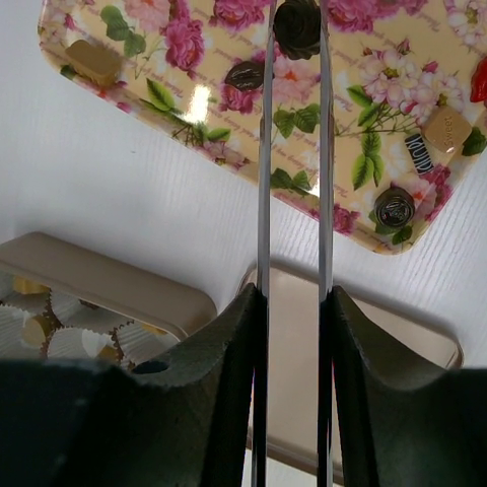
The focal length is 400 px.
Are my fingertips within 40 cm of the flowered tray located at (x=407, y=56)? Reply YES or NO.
YES

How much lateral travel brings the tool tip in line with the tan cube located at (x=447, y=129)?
That's 9.5 cm right.

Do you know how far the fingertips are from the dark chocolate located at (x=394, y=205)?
Close to 14.3 cm.

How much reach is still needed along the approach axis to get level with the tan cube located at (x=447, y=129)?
13.4 cm from the fingertips.

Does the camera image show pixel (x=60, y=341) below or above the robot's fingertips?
In the camera image, pixel (x=60, y=341) is below the robot's fingertips.

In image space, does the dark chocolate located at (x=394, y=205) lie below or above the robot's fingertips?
The dark chocolate located at (x=394, y=205) appears above the robot's fingertips in the 2D image.

